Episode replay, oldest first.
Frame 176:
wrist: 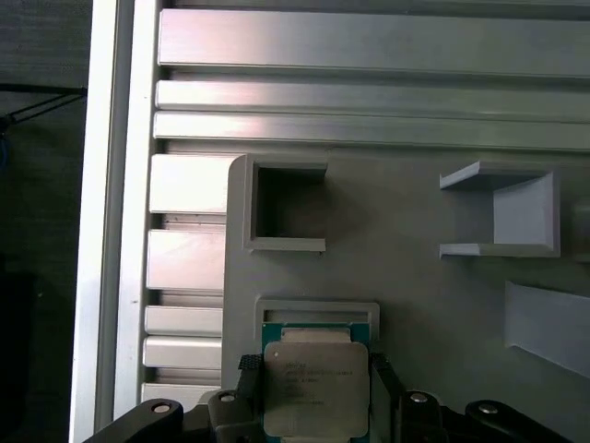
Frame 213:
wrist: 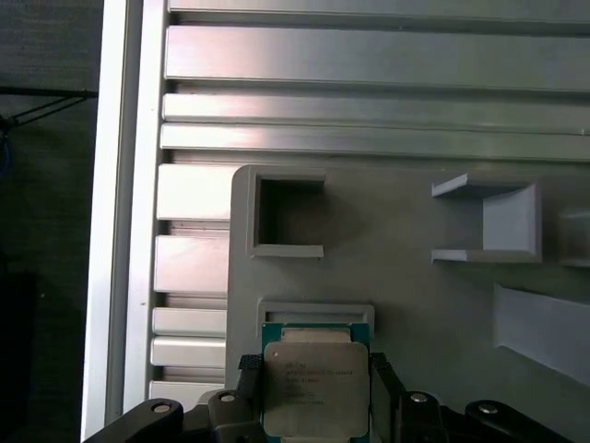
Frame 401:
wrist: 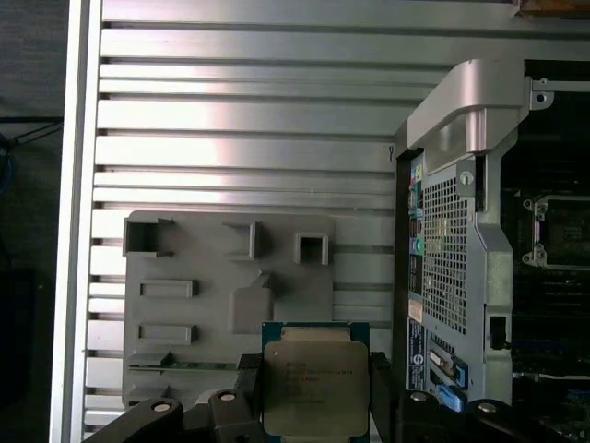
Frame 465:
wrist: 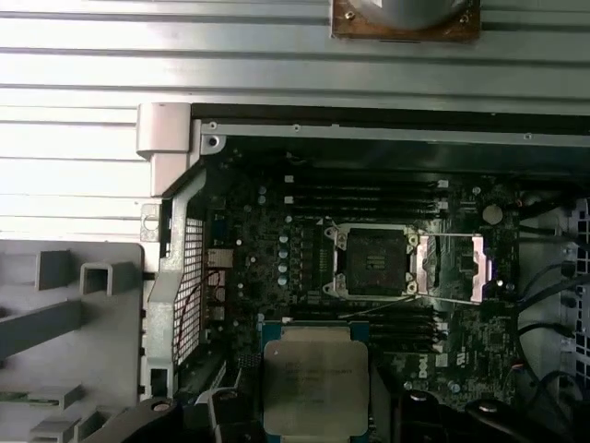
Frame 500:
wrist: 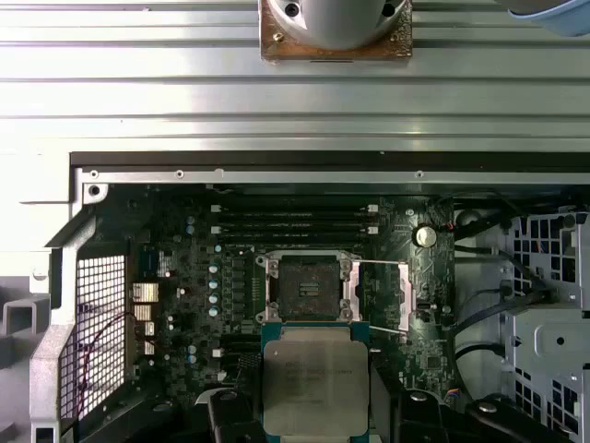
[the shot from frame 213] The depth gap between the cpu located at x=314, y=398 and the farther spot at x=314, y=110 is 0.06 meters.
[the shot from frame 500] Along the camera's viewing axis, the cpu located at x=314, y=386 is 0.15 meters out.
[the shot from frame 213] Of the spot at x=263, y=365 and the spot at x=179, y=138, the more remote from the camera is the spot at x=179, y=138.
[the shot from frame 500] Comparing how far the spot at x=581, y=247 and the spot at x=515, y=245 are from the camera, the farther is the spot at x=515, y=245.
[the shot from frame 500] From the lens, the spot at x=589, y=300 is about 0.27 meters away.
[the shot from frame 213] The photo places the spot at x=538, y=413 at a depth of 0.19 meters.
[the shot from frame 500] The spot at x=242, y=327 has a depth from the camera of 0.36 meters.
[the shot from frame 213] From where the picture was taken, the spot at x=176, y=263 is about 0.20 meters away.
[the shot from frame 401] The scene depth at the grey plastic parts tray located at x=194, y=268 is 0.38 meters.
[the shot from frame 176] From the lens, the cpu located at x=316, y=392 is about 0.15 meters away.
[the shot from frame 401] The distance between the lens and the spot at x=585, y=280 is 0.37 meters.
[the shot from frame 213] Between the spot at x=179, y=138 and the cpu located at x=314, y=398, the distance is 0.15 meters.
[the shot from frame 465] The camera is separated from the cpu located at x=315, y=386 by 0.15 meters.
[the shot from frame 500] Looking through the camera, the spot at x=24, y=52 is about 0.39 meters away.
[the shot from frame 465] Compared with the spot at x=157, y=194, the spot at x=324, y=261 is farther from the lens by 0.14 meters.
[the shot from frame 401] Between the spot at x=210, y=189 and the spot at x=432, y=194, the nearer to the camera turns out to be the spot at x=432, y=194.
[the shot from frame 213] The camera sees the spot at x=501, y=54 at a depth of 0.21 meters.
